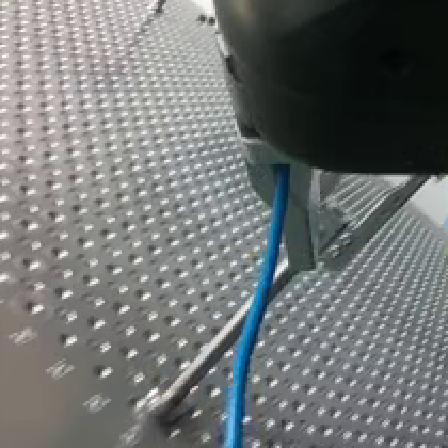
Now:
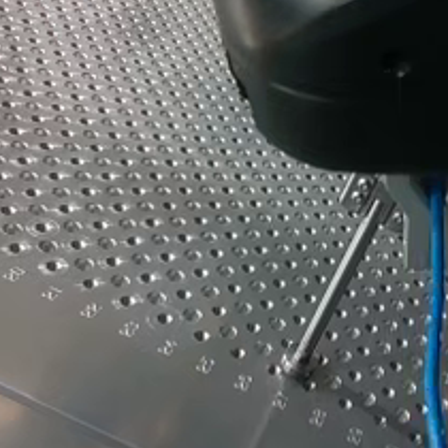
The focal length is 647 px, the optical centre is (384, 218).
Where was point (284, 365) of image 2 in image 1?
[150, 401]
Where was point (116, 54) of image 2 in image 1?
[78, 69]
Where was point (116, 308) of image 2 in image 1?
out of view
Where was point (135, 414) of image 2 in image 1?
out of view
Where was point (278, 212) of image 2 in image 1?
[193, 257]
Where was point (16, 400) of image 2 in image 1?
out of view
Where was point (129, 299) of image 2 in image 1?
out of view
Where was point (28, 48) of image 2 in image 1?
out of view
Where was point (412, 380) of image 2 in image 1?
out of view
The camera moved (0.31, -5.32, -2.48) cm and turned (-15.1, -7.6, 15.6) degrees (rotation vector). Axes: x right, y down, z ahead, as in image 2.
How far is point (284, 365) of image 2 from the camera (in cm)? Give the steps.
Same point in image 1: (150, 401)
Lens distortion: small
Without the rotation = (150, 401) rotated by (15.1, 7.6, -15.6) degrees = (281, 265)
Parallax in y = 265 − 365 = -100 px
Pixels from centre = 265 − 218 = 47 px
Depth = (focal length × move down − pixels from centre × move ahead) ÷ parallax = (647 × (-5.32) − 47 × (-2.48)) ÷ (-100) = (-3442.04 − (-116.56)) ÷ (-100) = -3325.48 ÷ (-100) = 33.3 cm
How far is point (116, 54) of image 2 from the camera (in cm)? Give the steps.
Same point in image 1: (78, 69)
Lens distortion: small
Without the rotation = (78, 69) rotated by (15.1, 7.6, -15.6) degrees = (105, -27)
Parallax in y = -27 − 54 = -81 px
Pixels from centre = -27 − 218 = -245 px
Depth = (focal length × move down − pixels from centre × move ahead) ÷ parallax = (647 × (-5.32) − (-245) × (-2.48)) ÷ (-81) = (-3442.04 − 607.6) ÷ (-81) = -4049.64 ÷ (-81) = 50.0 cm
